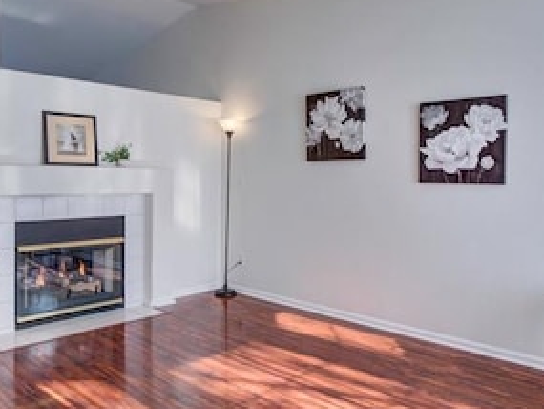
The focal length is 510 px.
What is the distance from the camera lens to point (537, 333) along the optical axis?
353 centimetres

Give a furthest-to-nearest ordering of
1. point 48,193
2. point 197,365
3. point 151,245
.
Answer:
point 151,245 → point 48,193 → point 197,365

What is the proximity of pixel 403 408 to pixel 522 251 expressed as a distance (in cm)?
145

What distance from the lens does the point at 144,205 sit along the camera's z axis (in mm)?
4796

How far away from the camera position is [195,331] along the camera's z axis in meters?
4.11

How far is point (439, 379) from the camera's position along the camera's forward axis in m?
3.30

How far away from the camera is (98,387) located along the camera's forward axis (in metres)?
3.06

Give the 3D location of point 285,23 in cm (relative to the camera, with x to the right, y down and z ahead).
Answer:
(13, -173, 481)

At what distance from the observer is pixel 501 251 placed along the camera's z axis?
3665 millimetres

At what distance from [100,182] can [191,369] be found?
1.82 m

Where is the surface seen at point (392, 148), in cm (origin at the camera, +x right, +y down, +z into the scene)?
(98, -47, 417)

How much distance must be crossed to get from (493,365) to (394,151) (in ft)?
5.62

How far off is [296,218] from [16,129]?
2502mm

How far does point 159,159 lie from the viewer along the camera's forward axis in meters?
4.97

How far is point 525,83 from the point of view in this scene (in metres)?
3.50

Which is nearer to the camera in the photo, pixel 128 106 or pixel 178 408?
pixel 178 408

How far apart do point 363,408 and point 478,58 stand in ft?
8.29

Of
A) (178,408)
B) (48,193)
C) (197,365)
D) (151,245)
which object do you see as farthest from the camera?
(151,245)

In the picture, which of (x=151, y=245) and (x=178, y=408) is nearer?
(x=178, y=408)

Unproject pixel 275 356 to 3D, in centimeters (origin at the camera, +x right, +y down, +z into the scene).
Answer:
(2, 105, 363)

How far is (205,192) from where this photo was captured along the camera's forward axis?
5372mm

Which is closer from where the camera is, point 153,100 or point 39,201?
point 39,201

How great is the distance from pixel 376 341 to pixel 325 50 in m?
2.50
